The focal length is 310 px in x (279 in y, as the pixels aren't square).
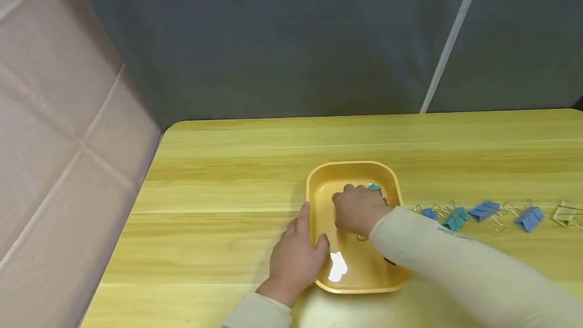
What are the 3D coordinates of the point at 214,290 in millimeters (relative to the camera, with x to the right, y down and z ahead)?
(-125, 229, 535)

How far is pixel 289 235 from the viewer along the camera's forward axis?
492 mm

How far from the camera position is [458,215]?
530 millimetres

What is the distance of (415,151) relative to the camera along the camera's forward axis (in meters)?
0.639

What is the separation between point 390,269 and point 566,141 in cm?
48.9

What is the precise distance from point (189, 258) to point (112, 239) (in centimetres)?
16.5

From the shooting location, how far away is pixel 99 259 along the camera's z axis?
0.592m

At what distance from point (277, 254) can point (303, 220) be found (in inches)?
2.69

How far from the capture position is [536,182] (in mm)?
556

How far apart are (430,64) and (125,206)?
68.1 cm

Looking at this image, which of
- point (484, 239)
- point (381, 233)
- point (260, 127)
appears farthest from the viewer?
point (260, 127)

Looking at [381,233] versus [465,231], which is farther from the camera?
[465,231]

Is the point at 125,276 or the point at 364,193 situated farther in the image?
the point at 125,276

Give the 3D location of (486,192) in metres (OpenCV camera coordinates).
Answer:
(0.368, 0.062, 0.558)

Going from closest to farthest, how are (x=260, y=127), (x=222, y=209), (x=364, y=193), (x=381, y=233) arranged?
(x=381, y=233) < (x=364, y=193) < (x=222, y=209) < (x=260, y=127)

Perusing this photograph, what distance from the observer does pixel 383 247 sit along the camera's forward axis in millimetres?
366

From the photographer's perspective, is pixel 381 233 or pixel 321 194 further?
pixel 321 194

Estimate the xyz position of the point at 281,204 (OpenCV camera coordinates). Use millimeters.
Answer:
(-19, 88, 610)

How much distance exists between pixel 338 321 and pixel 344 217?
180mm

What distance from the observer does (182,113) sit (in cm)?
72.8

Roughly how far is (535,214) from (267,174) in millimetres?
504

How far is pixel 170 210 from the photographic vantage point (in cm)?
63.1

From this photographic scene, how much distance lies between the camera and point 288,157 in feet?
2.188
